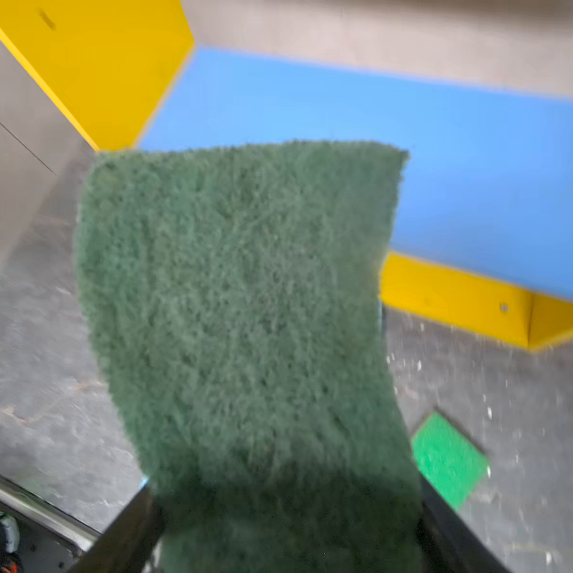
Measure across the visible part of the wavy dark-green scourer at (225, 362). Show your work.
True span ≈ 6.3 cm
Edge pixels: (99, 368), (386, 355)
Span in the image = √((386 - 99)² + (368 - 355)²) = 287 px
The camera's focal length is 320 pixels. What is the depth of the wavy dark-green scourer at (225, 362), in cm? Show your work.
Depth = focal length × true span / span in the image = 320 × 6.3 / 287 = 7.0 cm
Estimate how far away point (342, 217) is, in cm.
6.5
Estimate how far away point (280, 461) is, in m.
0.071
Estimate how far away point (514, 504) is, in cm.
32.8
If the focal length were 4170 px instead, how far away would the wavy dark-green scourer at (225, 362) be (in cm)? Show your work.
Depth = focal length × true span / span in the image = 4170 × 6.3 / 287 = 91.5 cm
